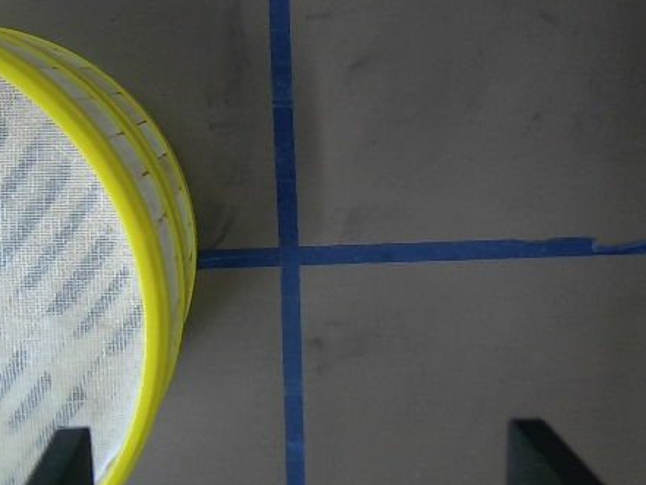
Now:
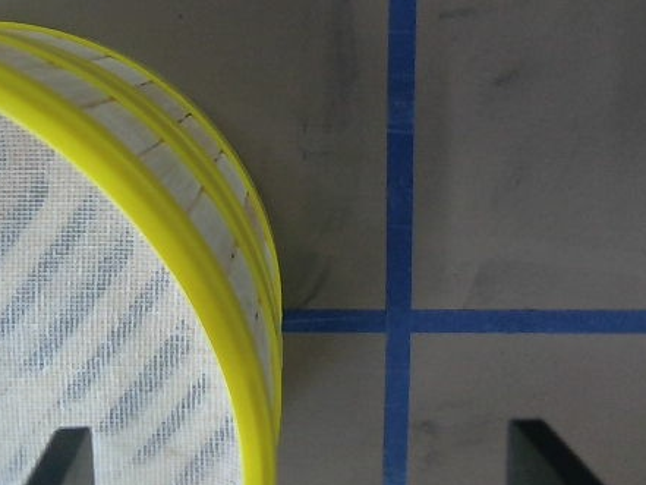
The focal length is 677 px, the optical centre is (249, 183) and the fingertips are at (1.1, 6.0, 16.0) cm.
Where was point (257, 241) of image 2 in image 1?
[169, 181]
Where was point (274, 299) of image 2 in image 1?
[182, 225]
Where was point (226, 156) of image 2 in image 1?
[148, 124]
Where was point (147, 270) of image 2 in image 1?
[81, 187]
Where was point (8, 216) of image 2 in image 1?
out of view
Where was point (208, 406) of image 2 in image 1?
[128, 288]
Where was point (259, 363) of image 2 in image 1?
[161, 254]
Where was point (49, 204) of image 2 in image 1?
[9, 140]
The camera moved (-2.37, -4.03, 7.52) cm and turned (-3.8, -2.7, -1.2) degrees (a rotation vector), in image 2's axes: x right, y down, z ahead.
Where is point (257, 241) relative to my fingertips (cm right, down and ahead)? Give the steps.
In image 1: (169, 181)
Lens distortion: small
With the camera's turn undone = (169, 181) rotated by (3.8, 2.7, 1.2) degrees = (202, 135)
Parallax in y = 135 - 241 = -106 px
Pixels from centre = 135 - 183 = -48 px
Depth = (focal length · move down - pixels from centre · move ahead) / parallax = (677 · (-4.03) - (-48) · 7.52) / (-106) = (-2728.31 - (-360.96)) / (-106) = -2367.35 / (-106) = 22.3 cm
Right of the camera = (x - centre x) · depth / focal length = (257 - 249) · 22.3 / 677 = 0.3 cm
Down from the camera = (y - centre y) · depth / focal length = (241 - 183) · 22.3 / 677 = 1.9 cm
From the fingertips = (right, down, depth) - fingertips = (0.3, 1.9, 22.3) - (1.1, 6.0, 16.0) = (-0.8, -4.1, 6.3) cm
Would closing now pinch that exact spot? no
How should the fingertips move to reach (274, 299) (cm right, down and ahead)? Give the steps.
In image 1: (182, 225)
Lens distortion: small
With the camera's turn undone = (182, 225) rotated by (3.8, 2.7, 1.2) degrees = (214, 179)
Parallax in y = 179 - 299 = -120 px
Pixels from centre = 179 - 183 = -4 px
Depth = (focal length · move down - pixels from centre · move ahead) / parallax = (677 · (-4.03) - (-4) · 7.52) / (-120) = (-2728.31 - (-30.08)) / (-120) = -2698.23 / (-120) = 22.5 cm
Right of the camera = (x - centre x) · depth / focal length = (274 - 249) · 22.5 / 677 = 0.8 cm
Down from the camera = (y - centre y) · depth / focal length = (299 - 183) · 22.5 / 677 = 3.9 cm
From the fingertips = (right, down, depth) - fingertips = (0.8, 3.9, 22.5) - (1.1, 6.0, 16.0) = (-0.3, -2.1, 6.5) cm
Would closing now pinch that exact spot? no
